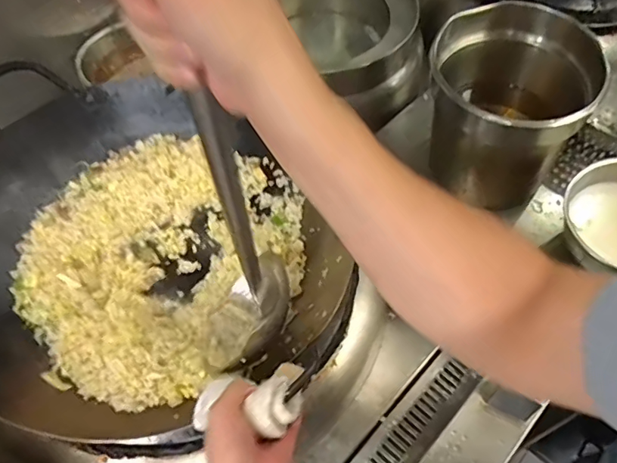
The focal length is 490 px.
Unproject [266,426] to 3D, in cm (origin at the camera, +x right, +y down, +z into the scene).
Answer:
(-3.3, 16.3, 41.0)

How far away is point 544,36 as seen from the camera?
0.656 m

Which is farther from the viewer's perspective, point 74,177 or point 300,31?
point 300,31

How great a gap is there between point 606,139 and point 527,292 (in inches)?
21.43

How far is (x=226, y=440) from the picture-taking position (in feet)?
1.301

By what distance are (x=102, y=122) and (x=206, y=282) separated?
23.7 centimetres

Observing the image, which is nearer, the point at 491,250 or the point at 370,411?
the point at 491,250

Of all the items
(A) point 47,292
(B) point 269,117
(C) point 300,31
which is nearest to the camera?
(B) point 269,117

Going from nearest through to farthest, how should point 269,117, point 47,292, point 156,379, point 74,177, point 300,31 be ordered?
point 269,117 < point 156,379 < point 47,292 < point 74,177 < point 300,31

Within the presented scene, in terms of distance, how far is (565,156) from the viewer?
0.757 m

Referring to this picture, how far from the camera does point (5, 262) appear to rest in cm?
60.8

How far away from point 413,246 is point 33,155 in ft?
1.752

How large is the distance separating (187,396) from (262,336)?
0.107 metres

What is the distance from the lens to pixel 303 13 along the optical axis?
0.875m

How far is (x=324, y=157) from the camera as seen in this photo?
269 mm

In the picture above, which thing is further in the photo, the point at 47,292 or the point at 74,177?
the point at 74,177

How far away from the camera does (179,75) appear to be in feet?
0.918

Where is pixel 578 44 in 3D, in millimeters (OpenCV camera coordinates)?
(355, -246, 617)

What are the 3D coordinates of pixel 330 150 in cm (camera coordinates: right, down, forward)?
(1.4, -4.3, 26.8)

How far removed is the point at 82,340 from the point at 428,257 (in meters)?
0.431

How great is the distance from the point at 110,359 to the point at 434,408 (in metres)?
0.394

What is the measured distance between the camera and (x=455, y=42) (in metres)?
0.647

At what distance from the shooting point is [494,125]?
0.573 meters
